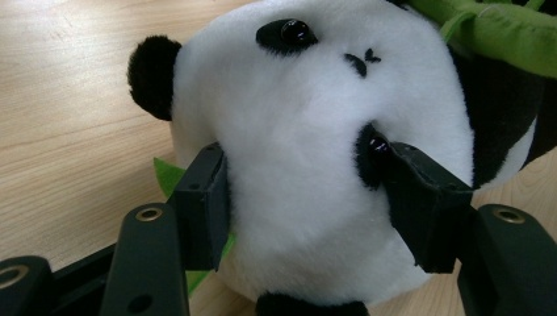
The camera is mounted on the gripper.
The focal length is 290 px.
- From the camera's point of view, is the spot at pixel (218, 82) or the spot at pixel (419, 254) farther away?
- The spot at pixel (218, 82) is further away.
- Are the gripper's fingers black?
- Yes, they are black.
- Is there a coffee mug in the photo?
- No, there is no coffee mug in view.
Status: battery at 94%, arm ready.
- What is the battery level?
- The battery level is 94%.
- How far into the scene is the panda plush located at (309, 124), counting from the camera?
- About 3.7 inches from the camera.
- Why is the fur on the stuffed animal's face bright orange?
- The fur on its face is not orange; it is white with black patches around the eyes.
